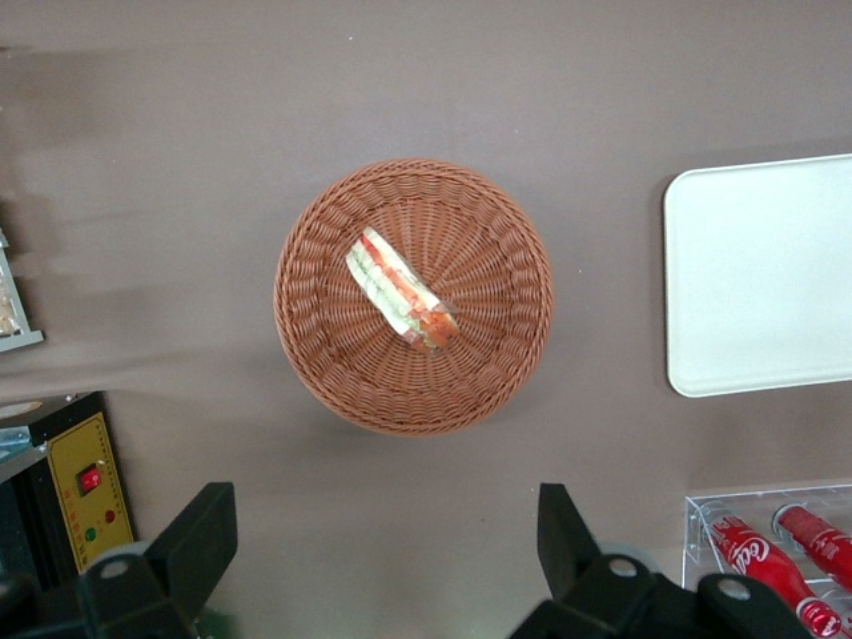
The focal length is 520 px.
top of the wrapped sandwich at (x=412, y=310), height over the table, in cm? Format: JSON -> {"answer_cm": 13.2}
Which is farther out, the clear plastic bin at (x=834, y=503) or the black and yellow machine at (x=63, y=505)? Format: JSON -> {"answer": "clear plastic bin"}
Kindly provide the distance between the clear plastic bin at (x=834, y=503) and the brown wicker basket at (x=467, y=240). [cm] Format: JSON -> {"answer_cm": 57.4}
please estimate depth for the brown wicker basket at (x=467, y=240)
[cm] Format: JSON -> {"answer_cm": 57.2}
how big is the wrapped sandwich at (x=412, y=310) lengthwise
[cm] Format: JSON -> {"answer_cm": 14.6}
